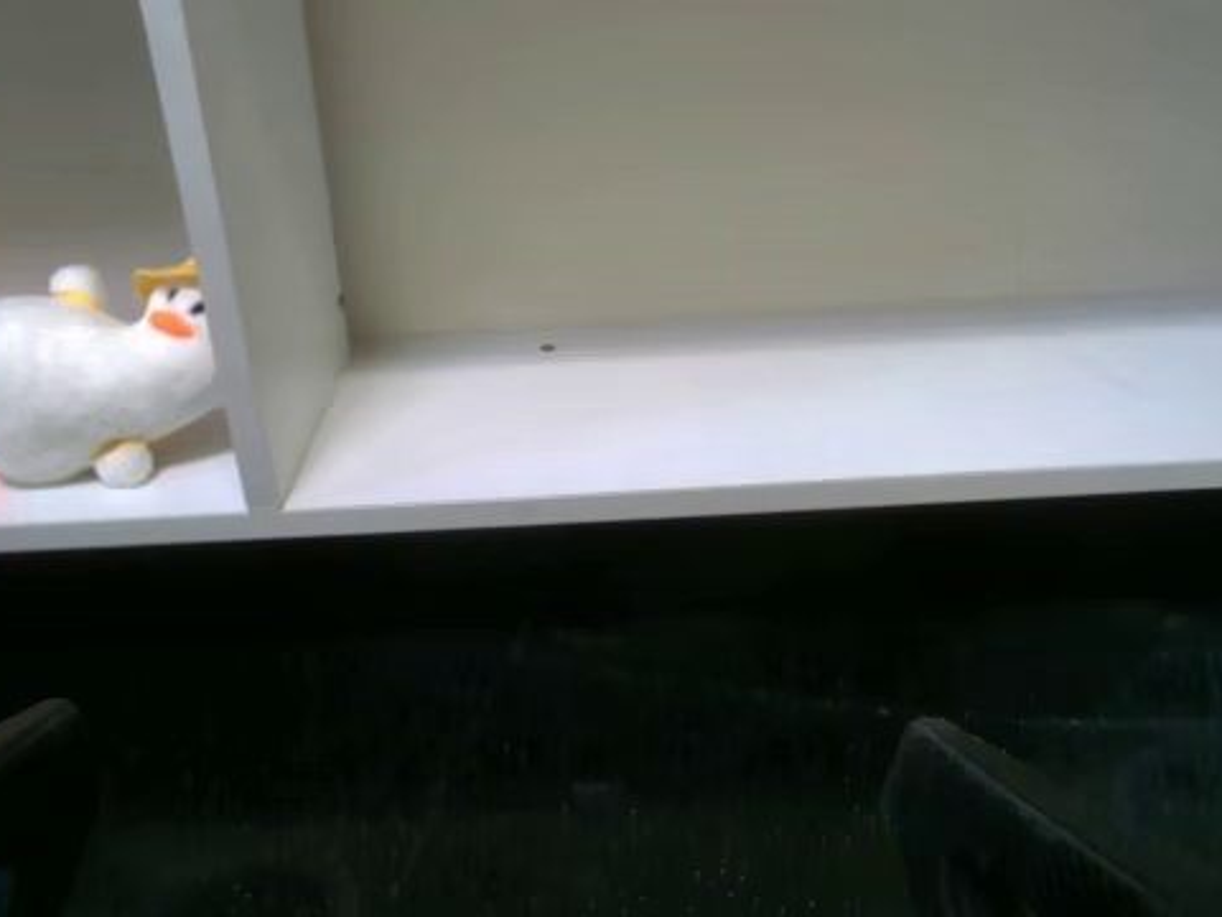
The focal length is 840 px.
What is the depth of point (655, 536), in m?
0.400
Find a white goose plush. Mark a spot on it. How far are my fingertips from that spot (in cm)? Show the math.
Where the fingertips would meet: at (494, 723), depth ≈ 9.9 cm
White goose plush: at (75, 385), depth ≈ 31.7 cm
Ahead = object depth - fingertip depth = 31.7 - 9.9 = 21.8 cm
Right of the fingertips ≈ -15.9 cm
Down from the fingertips ≈ -6.1 cm
Distance = √(ahead² + right² + down²) = √(21.8² + (-15.9)² + (-6.1)²) = 27.7 cm
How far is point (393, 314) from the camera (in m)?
0.476
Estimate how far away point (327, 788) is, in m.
0.311
